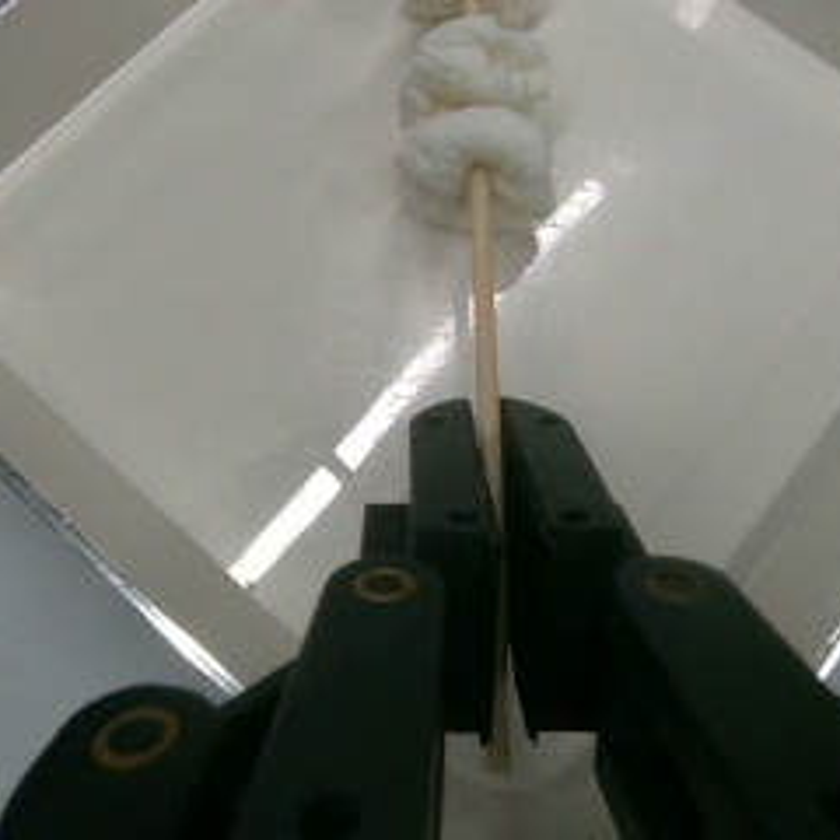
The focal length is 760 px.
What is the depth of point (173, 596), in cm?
10.2
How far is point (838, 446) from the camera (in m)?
0.117
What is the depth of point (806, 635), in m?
0.111
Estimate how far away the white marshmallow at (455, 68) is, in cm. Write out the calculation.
Real size ≈ 2.1 cm
Edges: (406, 74), (548, 57)
Size in the image = √((548 - 406)² + (74 - 57)²) = 143 px
Distance = focal length × real size / size in the image = 760 × 2.1 / 143 = 11.2 cm
